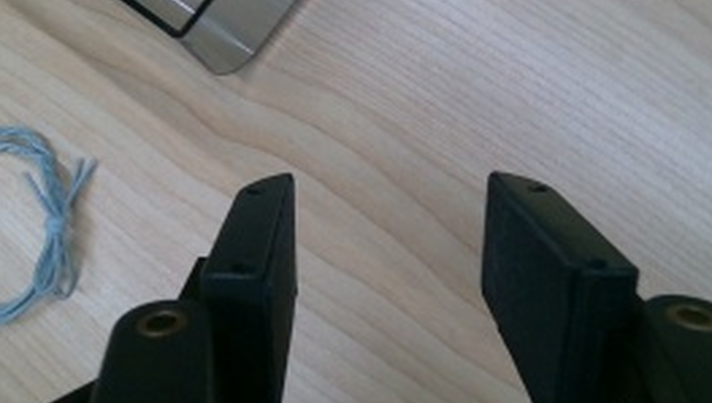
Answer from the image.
the point at (139, 204) observed depth (m)	0.186
the point at (239, 231) depth (from camera) (m)	0.083
the point at (304, 117) depth estimate (m)	0.185
measured depth of the point at (610, 1) (m)	0.183
camera depth of the point at (44, 98) (m)	0.192
3D distance between the point at (139, 204) and the point at (626, 22) (m)	0.163
direct distance the point at (610, 1)–the point at (239, 231) (m)	0.153
the point at (626, 22) distance from viewpoint (m)	0.181
